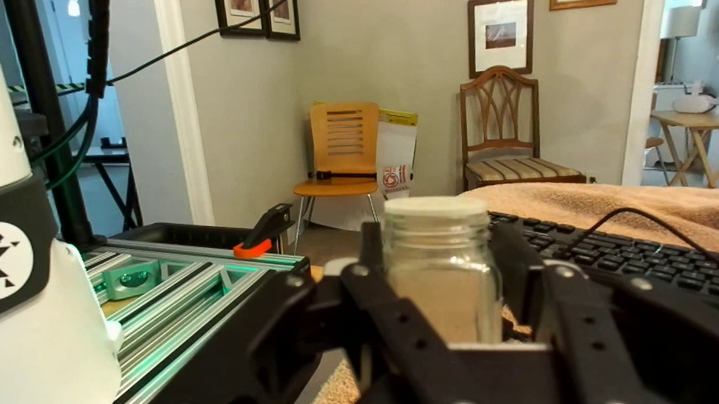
which of the point at <135, 280> and the point at <355, 176> does the camera see from farther away

The point at <355, 176>

Depth to the point at <359, 181>, please.

7.8 feet

Could you estimate how far the point at <152, 352> is from the camera?

1.0 feet

What's the distance from my viewpoint to the point at <481, 132>?

7.7 feet

For my depth test, please say which of the point at <421, 318> and the point at <402, 131> is the farther object.

The point at <402, 131>

